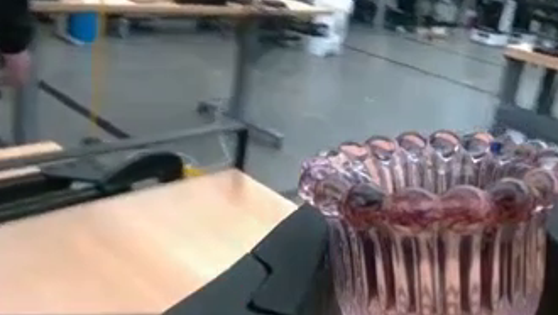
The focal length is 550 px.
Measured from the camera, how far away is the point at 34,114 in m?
2.482

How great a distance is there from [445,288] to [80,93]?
357.9 centimetres

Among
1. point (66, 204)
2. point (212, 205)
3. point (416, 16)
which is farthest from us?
point (416, 16)

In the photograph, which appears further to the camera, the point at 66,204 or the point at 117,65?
the point at 117,65

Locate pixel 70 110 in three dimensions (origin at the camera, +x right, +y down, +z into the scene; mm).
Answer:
(-1121, -264, 3177)

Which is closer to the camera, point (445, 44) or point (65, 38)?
point (65, 38)

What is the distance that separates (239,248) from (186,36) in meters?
5.062

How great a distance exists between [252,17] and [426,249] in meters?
2.696

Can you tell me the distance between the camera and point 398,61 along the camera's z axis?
5.237 meters

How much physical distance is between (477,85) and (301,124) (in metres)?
2.267

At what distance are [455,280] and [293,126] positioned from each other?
3.316 m

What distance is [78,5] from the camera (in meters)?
2.065

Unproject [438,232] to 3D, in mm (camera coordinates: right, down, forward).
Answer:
(20, 9, 67)

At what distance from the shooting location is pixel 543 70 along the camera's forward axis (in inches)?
105.51

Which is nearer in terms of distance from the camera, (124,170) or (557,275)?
(557,275)

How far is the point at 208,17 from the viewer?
2.471 m

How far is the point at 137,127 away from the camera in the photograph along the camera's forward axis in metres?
3.061

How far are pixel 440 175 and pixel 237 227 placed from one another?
8.92 inches

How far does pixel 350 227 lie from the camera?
0.240 ft

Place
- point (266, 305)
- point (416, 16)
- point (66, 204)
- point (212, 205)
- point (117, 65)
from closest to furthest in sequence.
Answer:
point (266, 305) < point (212, 205) < point (66, 204) < point (117, 65) < point (416, 16)

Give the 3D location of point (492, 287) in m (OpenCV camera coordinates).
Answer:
(0.029, 0.017, 0.070)

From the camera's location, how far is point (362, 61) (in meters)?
5.138

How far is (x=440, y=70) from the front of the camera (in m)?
5.075
